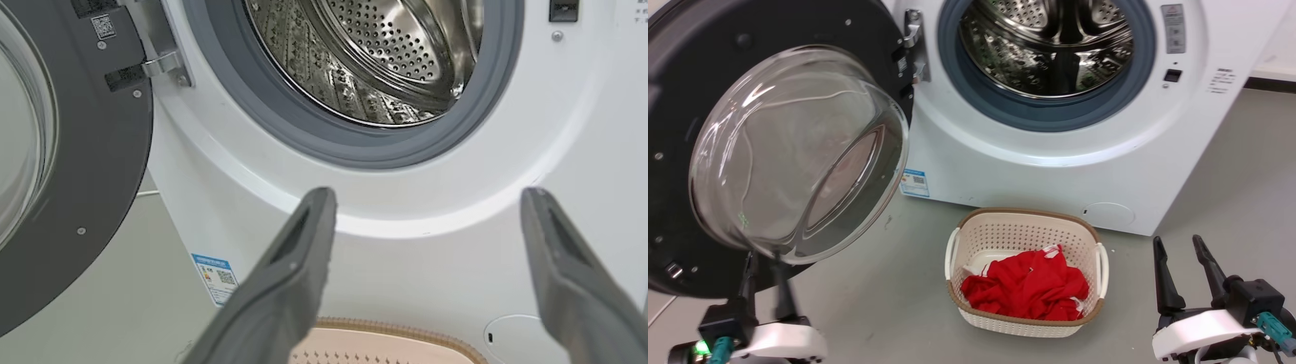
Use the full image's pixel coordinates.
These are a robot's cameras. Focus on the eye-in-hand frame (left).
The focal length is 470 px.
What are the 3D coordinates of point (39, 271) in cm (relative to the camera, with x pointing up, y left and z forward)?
(-8.8, 27.5, 52.1)

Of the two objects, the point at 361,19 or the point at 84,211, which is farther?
the point at 361,19

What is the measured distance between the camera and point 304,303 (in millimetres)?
91

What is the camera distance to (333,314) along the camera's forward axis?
0.664 meters

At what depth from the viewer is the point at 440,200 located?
1.619 feet

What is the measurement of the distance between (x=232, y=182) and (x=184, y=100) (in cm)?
10.9

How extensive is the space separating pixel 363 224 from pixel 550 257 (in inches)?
18.57

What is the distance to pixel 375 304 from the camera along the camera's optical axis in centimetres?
61.4

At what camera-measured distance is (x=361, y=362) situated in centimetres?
57.3

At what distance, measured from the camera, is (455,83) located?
2.636 feet

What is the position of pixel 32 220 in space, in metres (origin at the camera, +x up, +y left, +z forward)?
(-0.036, 0.270, 0.499)

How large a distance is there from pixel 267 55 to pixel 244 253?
0.268 m

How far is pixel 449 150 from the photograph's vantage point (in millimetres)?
461

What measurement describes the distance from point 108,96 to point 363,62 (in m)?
0.473

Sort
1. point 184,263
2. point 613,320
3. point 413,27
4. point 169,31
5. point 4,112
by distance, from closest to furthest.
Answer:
point 613,320 → point 4,112 → point 169,31 → point 413,27 → point 184,263

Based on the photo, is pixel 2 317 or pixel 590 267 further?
pixel 2 317

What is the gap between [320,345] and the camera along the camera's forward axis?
0.578 m
